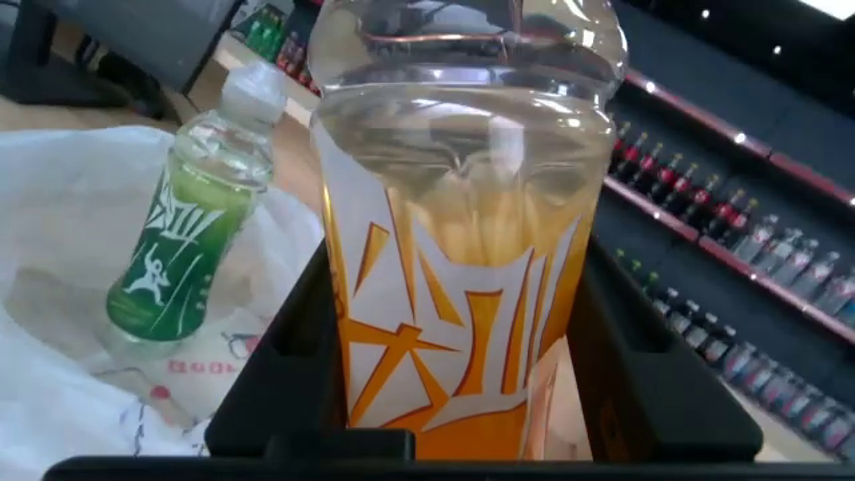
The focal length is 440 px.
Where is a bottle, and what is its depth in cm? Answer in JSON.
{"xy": [218, 173], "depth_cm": 27.9}
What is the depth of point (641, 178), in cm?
192.3
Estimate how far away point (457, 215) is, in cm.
7.9
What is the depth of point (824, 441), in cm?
155.3
